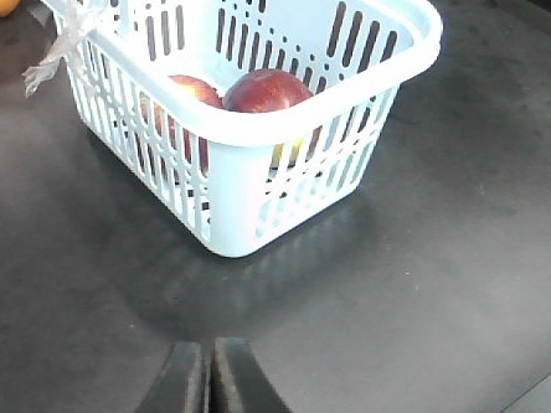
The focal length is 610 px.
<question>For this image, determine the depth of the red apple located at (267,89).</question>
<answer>~18.4 inches.</answer>
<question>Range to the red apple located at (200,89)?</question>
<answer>~18.4 inches.</answer>
